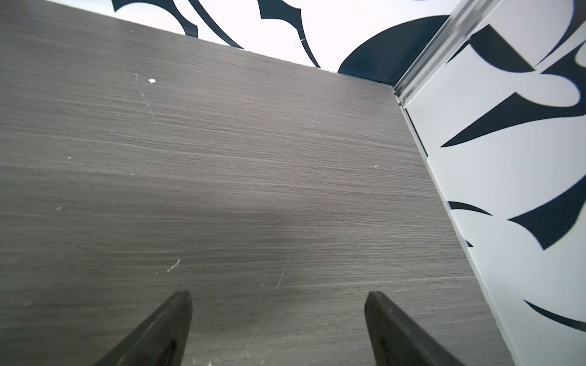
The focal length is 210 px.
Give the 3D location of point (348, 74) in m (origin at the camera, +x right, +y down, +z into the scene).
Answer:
(0.129, -0.200, 0.399)

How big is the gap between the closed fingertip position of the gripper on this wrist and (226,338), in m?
0.093

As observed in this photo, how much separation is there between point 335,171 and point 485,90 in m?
0.288

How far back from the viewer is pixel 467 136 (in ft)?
1.130

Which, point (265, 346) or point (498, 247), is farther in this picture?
point (498, 247)

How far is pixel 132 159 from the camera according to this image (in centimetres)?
20.2

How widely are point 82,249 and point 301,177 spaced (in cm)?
20.4

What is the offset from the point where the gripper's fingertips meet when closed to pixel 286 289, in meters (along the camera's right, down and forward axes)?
(0.003, 0.036, 0.087)

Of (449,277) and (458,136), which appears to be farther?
(458,136)

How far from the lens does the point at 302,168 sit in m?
0.255

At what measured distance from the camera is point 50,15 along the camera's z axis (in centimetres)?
26.7

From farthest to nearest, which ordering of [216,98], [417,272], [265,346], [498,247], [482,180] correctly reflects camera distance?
[482,180] → [498,247] → [216,98] → [417,272] → [265,346]

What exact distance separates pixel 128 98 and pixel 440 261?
0.407 meters

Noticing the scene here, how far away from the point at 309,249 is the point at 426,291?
0.449ft

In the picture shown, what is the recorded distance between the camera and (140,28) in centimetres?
30.2

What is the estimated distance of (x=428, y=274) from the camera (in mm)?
231

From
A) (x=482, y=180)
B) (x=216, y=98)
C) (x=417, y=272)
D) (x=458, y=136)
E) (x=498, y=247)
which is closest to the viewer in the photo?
(x=417, y=272)

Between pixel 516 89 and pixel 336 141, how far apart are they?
10.34 inches

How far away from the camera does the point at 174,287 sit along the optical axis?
16.2cm

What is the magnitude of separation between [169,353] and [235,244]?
0.120 metres

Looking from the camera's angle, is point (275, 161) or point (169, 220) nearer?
point (169, 220)

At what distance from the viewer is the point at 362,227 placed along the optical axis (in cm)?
23.6

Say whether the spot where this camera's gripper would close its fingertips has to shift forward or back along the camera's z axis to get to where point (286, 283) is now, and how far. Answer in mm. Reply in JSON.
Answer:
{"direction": "forward", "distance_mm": 90}

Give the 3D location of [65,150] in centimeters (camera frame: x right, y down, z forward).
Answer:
(-20.0, -3.0, 18.9)

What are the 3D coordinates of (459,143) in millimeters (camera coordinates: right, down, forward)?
(308, -67, 356)

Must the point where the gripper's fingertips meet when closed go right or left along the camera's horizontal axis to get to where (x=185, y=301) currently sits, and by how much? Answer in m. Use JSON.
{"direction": "left", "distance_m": 0.040}

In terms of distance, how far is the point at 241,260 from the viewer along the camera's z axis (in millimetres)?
184
